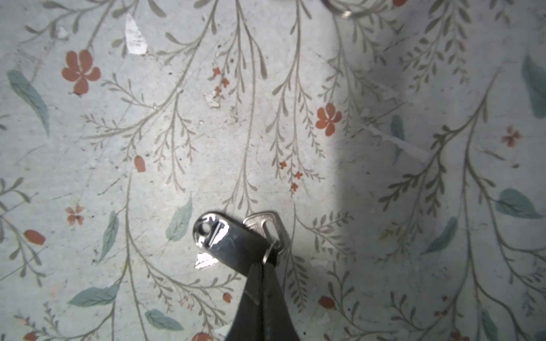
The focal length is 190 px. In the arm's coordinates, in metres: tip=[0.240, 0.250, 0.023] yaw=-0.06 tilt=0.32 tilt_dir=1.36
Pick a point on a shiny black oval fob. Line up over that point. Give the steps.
Shiny black oval fob: pixel (230, 242)
Where the gripper would land: (259, 260)
Gap right in the image ≈ -0.017 m
Gap up in the image ≈ 0.009 m
Image right, in the arm's axes = (cos(yaw), sin(yaw)) = (cos(-0.06), sin(-0.06)) = (0.998, -0.060)
Image up, in the arm's axes = (-sin(yaw), cos(yaw)) = (0.060, 0.998)
Move = gap right · image right + gap up · image up = -0.017 · (0.998, -0.060) + 0.009 · (0.060, 0.998) = (-0.016, 0.010) m
Target = tip + move = (0.240, 0.250) + (-0.016, 0.010) = (0.224, 0.260) m
Length of the move = √((-0.016)² + 0.010²) = 0.019 m
Already lined up (within 0.02 m)? 0.019 < 0.02, so yes
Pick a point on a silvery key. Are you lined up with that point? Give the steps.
Silvery key: pixel (266, 224)
Where the gripper would land: (259, 260)
Gap right in the image ≈ 0.004 m
Gap up in the image ≈ 0.017 m
Image right, in the arm's axes = (cos(yaw), sin(yaw)) = (cos(-0.06), sin(-0.06)) = (0.998, -0.060)
Image up, in the arm's axes = (-sin(yaw), cos(yaw)) = (0.060, 0.998)
Move = gap right · image right + gap up · image up = 0.004 · (0.998, -0.060) + 0.017 · (0.060, 0.998) = (0.005, 0.017) m
Target = tip + move = (0.240, 0.250) + (0.005, 0.017) = (0.245, 0.267) m
Length of the move = √(0.005² + 0.017²) = 0.018 m
Lined up (within 0.02 m)? 0.018 < 0.02, so yes
